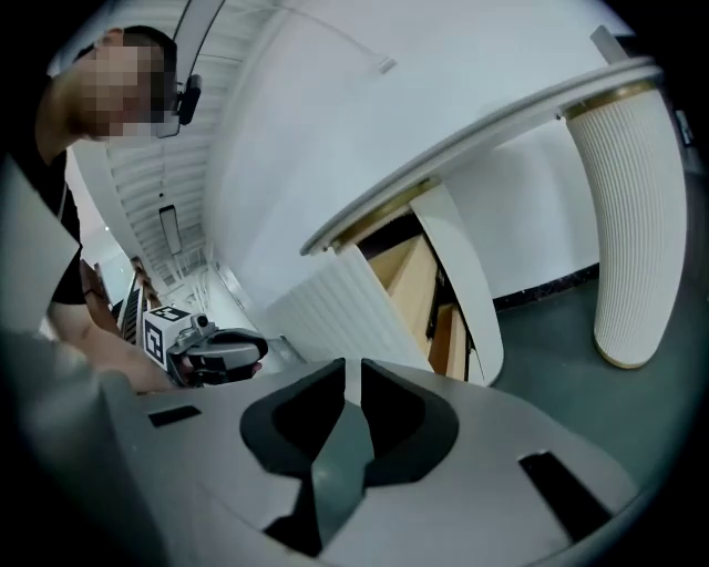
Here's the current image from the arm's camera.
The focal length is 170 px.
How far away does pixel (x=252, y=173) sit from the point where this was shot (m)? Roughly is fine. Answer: 1.1
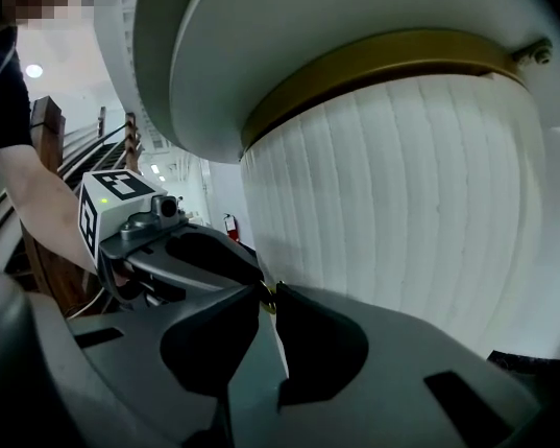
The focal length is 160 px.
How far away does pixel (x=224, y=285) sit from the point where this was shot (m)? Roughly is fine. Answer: 0.1
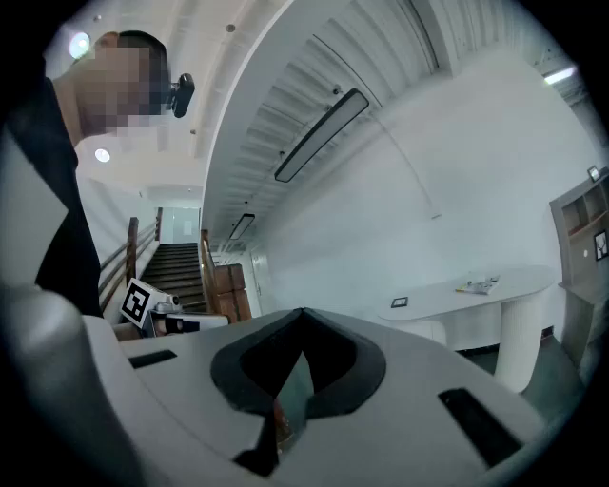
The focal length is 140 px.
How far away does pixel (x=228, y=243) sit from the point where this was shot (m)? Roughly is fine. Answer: 4.0
